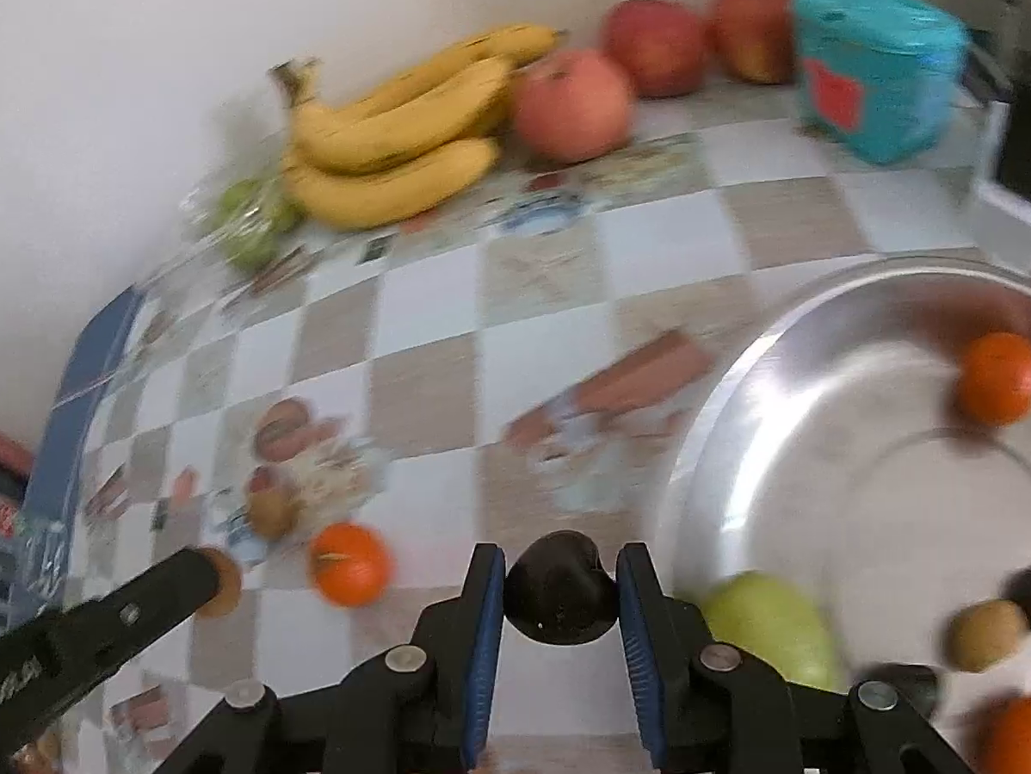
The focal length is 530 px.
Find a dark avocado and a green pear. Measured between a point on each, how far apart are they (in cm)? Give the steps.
Dark avocado: at (559, 596), depth ~ 11.2 cm
Green pear: at (777, 638), depth ~ 13.1 cm
Gap across the image ~ 6.6 cm
Depth gap = 13.1 - 11.2 = 1.9 cm
Distance = sqrt(gap across the image**2 + depth gap**2) = sqrt(6.6**2 + 1.9**2) = 6.9 cm
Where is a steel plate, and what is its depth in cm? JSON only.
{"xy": [737, 382], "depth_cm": 17.3}
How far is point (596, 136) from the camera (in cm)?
26.4
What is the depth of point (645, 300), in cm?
23.3
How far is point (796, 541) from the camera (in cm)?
17.1
